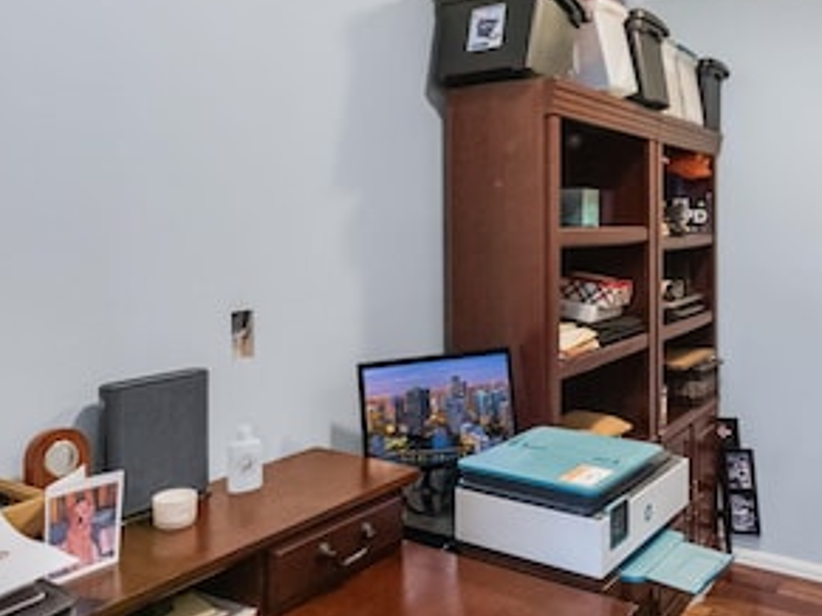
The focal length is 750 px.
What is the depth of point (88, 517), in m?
1.168
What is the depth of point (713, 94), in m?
3.244
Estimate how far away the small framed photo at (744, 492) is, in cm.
332.6
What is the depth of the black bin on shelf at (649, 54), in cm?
259.0
